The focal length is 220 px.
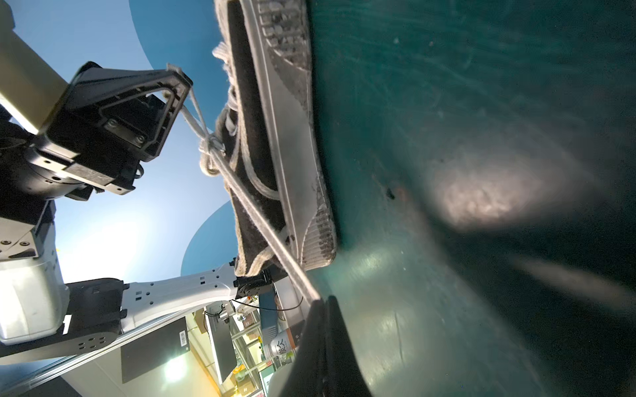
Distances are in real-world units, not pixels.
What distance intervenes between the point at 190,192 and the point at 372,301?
75.4 cm

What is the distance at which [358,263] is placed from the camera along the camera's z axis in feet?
0.537

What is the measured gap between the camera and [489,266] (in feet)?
0.219

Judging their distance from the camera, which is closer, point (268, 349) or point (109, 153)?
point (109, 153)

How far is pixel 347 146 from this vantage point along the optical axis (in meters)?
0.125

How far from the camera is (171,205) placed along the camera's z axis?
741 millimetres

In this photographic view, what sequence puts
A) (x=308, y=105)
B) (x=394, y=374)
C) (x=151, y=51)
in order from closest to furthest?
1. (x=308, y=105)
2. (x=394, y=374)
3. (x=151, y=51)

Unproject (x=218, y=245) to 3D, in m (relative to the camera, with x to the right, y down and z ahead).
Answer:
(-0.383, 0.224, 0.847)

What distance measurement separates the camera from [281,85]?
121 mm

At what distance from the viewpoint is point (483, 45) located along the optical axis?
52mm

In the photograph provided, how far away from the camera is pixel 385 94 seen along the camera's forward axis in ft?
0.282

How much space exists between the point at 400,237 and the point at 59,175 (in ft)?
0.971

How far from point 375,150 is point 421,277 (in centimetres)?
5.7

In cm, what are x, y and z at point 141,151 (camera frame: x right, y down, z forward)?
(-16.0, -2.5, 20.0)

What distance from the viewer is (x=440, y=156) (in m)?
0.071

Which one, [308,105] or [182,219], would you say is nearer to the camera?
[308,105]

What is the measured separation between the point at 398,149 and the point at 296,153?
7.2cm
